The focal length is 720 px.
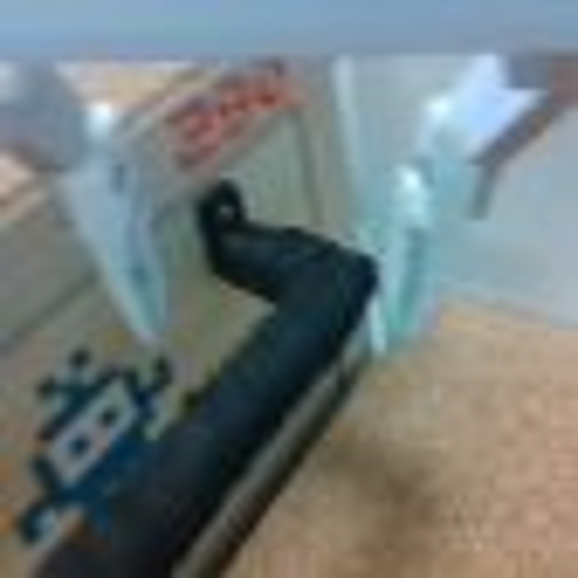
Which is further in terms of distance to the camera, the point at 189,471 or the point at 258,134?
the point at 258,134

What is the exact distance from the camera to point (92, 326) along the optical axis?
273 mm

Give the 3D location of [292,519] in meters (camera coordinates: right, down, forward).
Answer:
(-0.002, 0.116, 0.367)

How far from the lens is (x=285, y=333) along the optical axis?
0.26 meters

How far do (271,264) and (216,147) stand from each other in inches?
2.13

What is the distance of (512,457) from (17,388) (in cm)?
24.8

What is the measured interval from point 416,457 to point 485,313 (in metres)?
0.12

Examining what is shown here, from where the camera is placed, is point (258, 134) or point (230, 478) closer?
point (230, 478)

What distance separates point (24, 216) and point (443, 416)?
25.7 cm

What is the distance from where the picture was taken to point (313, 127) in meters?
0.35

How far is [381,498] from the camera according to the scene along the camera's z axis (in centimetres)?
36.8

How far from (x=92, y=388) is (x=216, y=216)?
0.281 feet

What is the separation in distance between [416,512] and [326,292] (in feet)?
0.49

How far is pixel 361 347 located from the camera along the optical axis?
17.24 inches

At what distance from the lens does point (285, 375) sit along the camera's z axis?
0.25 meters

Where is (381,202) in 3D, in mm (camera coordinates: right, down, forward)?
(57, -58, 481)

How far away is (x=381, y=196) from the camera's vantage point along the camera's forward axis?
477 millimetres

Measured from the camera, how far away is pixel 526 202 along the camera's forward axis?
0.41 meters

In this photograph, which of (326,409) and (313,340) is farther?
(326,409)

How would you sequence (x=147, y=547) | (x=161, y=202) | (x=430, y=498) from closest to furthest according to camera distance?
(x=147, y=547) < (x=161, y=202) < (x=430, y=498)

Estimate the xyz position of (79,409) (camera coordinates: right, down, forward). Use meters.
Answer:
(-0.083, 0.046, 0.278)

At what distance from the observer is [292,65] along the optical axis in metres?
0.33

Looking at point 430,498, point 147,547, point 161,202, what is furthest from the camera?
point 430,498
